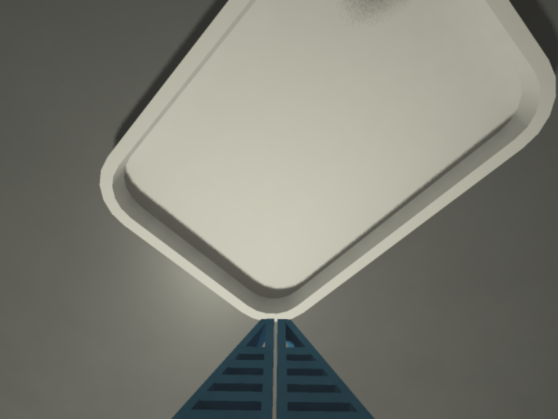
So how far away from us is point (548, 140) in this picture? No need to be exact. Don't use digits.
eight inches

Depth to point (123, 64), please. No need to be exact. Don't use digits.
seven inches

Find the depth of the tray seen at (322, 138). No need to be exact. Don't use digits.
eight inches

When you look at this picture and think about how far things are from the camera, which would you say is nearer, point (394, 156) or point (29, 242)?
point (394, 156)

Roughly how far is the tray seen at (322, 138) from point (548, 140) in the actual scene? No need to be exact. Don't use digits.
five inches

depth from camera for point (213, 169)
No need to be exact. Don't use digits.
eight inches

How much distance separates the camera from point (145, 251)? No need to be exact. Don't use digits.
nine inches

